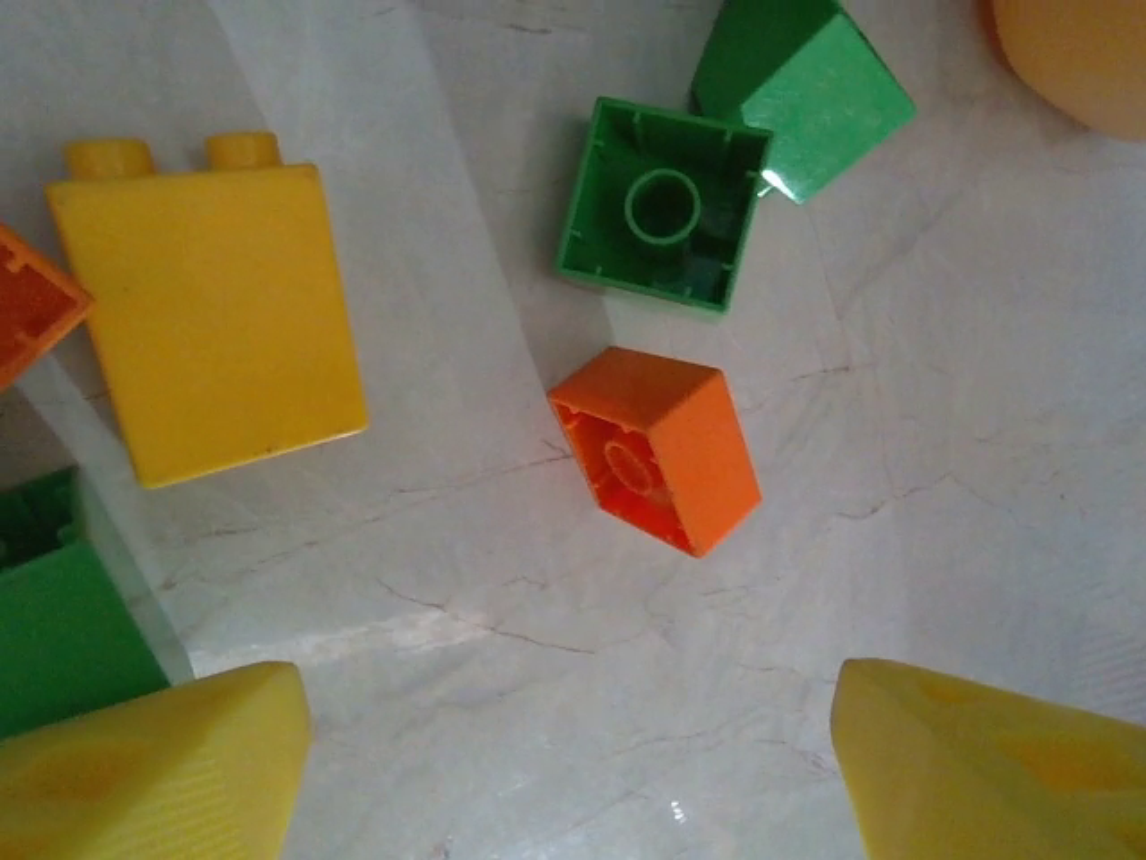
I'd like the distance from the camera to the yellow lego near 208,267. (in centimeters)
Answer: 8.9 cm.
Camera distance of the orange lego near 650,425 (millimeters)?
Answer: 118 mm.
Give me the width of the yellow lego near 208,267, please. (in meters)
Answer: 0.031 m.
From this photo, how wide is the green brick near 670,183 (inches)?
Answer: 1.2 in.
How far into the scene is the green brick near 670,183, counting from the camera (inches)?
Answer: 4.9 in.
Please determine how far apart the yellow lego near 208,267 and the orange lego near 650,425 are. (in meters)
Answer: 0.069 m.
